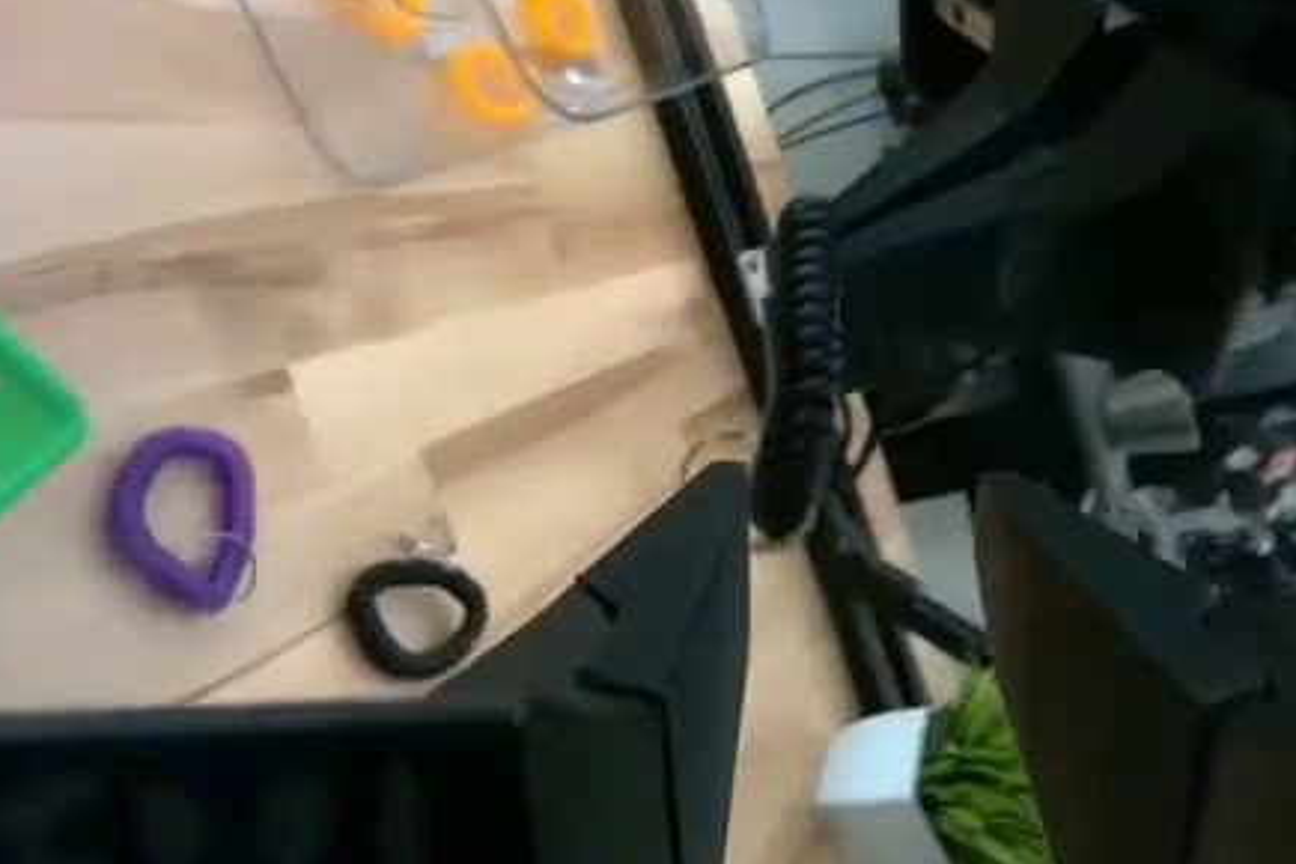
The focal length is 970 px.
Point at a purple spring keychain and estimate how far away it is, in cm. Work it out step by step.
Location: (195, 588)
Edge pixels: (172, 600), (189, 431)
Span in pixels = sqrt((189 - 172)**2 + (600 - 431)**2) = 170 px
Actual span ~ 5.0 cm
Depth = focal length * actual span / span in pixels = 970 * 5.0 / 170 = 28.5 cm
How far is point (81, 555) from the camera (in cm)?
26.1
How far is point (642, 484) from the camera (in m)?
0.500
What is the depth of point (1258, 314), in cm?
16.5
